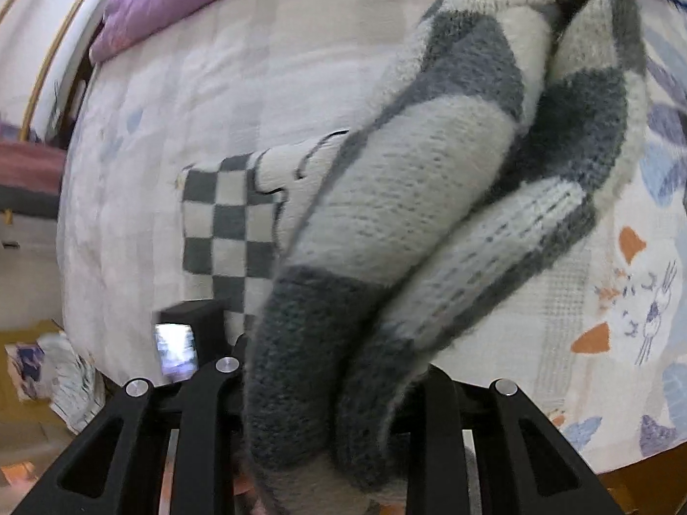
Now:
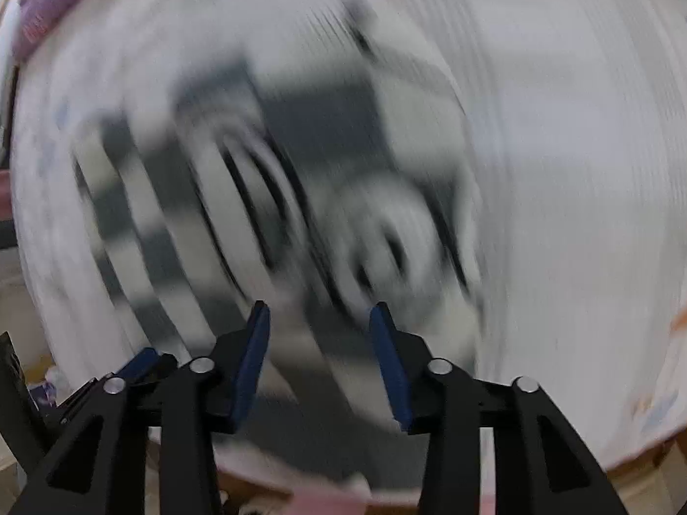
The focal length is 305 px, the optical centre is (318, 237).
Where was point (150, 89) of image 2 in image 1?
[214, 124]
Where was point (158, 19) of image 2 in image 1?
[226, 75]
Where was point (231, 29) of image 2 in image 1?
[276, 99]
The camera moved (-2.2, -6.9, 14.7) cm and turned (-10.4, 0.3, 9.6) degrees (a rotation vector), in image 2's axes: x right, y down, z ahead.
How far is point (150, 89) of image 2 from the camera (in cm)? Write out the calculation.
Match in image 1: (214, 124)
Lens distortion: too large to triangulate
Estimated depth ≈ 26.7 cm
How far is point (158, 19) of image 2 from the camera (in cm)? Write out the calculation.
Match in image 1: (226, 75)
Lens distortion: too large to triangulate
Estimated depth ≈ 25.9 cm
